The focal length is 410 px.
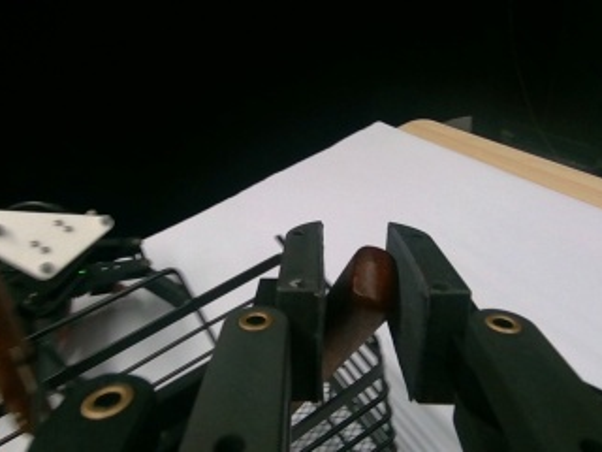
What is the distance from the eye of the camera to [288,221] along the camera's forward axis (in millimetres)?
438

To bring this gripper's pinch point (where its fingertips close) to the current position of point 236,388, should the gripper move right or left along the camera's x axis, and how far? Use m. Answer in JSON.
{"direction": "left", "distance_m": 0.021}

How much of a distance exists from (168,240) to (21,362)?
0.32 meters

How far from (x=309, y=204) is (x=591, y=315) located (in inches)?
10.81

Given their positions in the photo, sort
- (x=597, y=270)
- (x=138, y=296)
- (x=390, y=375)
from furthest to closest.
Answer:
(x=138, y=296), (x=597, y=270), (x=390, y=375)

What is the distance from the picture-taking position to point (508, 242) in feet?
1.14

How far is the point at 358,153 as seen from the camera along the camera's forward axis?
519 millimetres

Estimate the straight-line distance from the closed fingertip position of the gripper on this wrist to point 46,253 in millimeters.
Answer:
233

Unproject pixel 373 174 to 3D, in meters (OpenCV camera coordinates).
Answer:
(0.085, -0.060, 0.473)

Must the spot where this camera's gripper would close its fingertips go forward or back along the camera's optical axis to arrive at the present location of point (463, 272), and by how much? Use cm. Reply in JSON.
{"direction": "forward", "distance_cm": 22.0}

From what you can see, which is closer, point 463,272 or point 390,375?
point 390,375

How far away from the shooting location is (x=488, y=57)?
139.2cm

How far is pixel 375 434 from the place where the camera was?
0.23m

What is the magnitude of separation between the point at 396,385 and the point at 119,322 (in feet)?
0.80

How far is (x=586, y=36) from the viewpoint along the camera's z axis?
1207 mm

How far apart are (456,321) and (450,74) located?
4.781 feet

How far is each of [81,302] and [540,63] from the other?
1500 millimetres

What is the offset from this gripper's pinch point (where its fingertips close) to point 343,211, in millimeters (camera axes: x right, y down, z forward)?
(33, -21, 318)

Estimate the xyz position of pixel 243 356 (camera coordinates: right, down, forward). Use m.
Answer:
(-0.008, 0.019, 0.061)

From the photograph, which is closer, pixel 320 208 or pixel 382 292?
pixel 382 292

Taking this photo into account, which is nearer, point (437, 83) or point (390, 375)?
point (390, 375)

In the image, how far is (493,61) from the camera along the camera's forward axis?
1.41m

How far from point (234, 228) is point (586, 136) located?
1.44 m

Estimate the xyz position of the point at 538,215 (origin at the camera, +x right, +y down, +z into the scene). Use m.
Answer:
(0.218, -0.010, 0.367)

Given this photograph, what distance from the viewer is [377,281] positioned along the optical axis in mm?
91

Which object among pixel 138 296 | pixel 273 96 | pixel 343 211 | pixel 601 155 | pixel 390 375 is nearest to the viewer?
pixel 390 375

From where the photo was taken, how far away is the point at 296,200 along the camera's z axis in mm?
464
